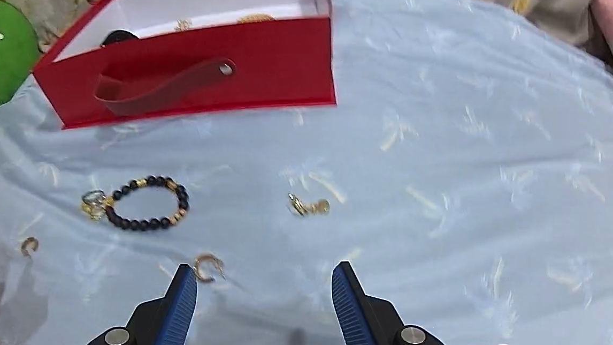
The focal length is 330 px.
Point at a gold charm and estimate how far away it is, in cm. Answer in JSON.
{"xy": [316, 209], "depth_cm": 22.3}
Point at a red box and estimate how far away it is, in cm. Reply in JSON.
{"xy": [222, 64], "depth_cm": 27.7}
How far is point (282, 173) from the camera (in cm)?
25.0
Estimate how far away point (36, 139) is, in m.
0.347
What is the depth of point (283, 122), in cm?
29.2
